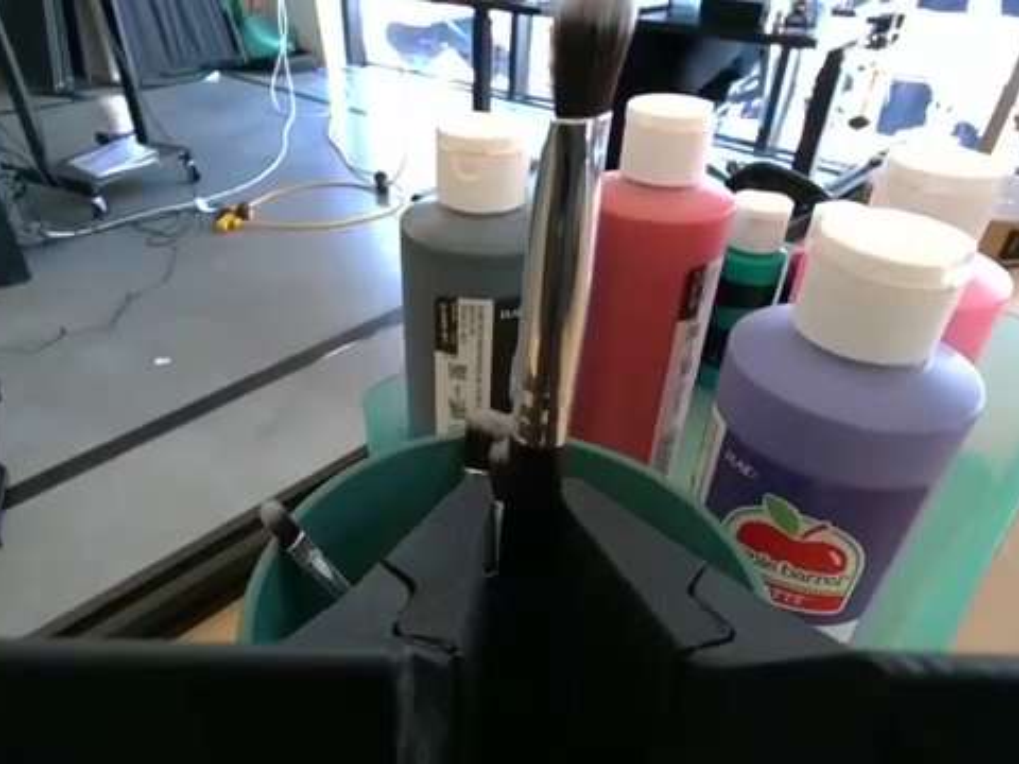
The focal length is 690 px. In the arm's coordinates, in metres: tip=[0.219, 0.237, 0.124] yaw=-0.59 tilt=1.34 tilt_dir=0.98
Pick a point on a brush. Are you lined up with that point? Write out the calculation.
Brush: pixel (559, 236)
Spot straight below the gripper: (517, 508)
Error right in the picture ~ 0.001 m
Error up in the picture ~ -0.007 m (as if seen from straight overhead; perspective puts the point's pixel above the landing spot)
Picture right, in the arm's axes = (cos(yaw), sin(yaw)) = (cos(-0.59), sin(-0.59)) = (0.831, -0.556)
Picture up, in the arm's axes = (-sin(yaw), cos(yaw)) = (0.556, 0.831)
Move = error right * picture right + error up * picture up = 0.001 * (0.831, -0.556) + (-0.007) * (0.556, 0.831) = (-0.003, -0.006) m
Goal = tip + move = (0.219, 0.237) + (-0.003, -0.006) = (0.216, 0.231) m
Length of the move = sqrt((-0.003)**2 + (-0.006)**2) = 0.007 m
Lined up (within 0.02 m)? 0.007 < 0.02, so yes
